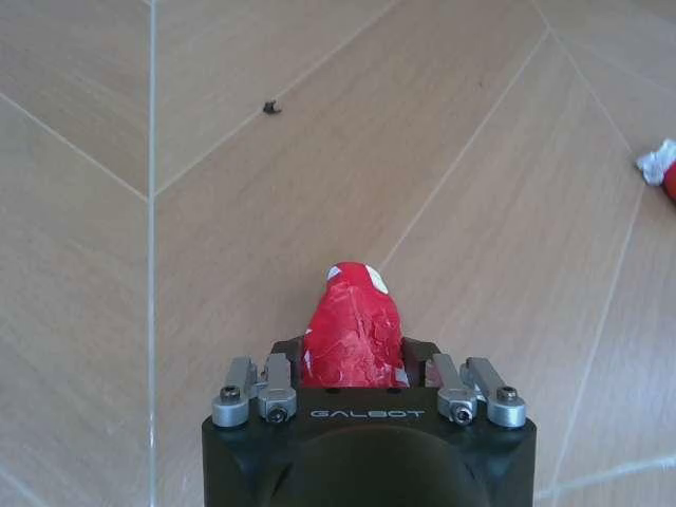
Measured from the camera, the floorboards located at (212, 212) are 25.4cm away.
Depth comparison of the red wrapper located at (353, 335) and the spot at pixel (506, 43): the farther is the spot at pixel (506, 43).
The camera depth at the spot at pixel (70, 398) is 19.5cm.
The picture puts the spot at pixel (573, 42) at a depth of 41.8cm.
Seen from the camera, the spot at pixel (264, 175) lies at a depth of 27.4cm.
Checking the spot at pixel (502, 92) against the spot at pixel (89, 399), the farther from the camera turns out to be the spot at pixel (502, 92).
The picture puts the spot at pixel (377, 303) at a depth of 18.7cm.
